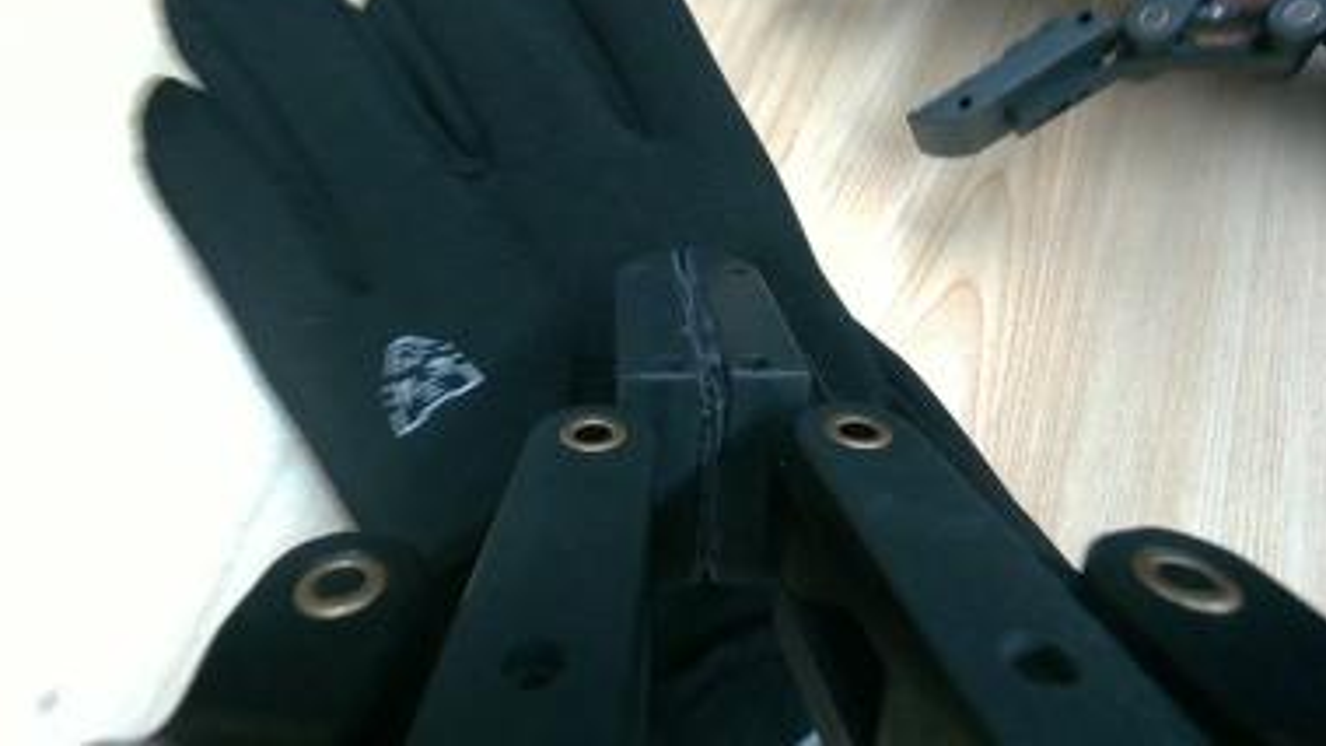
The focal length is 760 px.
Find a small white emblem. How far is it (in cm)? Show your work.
Location: (432, 373)
Edges: (386, 397), (455, 349)
Size in pixels = sqrt((455 - 386)^2 + (397 - 349)^2) = 84 px
True size ≈ 1.6 cm
Depth = focal length * true size / size in pixels = 760 * 1.6 / 84 = 14.5 cm
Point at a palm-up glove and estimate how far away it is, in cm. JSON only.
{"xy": [439, 145], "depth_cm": 17.6}
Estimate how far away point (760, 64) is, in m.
0.215
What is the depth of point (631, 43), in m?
0.195
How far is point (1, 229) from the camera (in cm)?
14.8
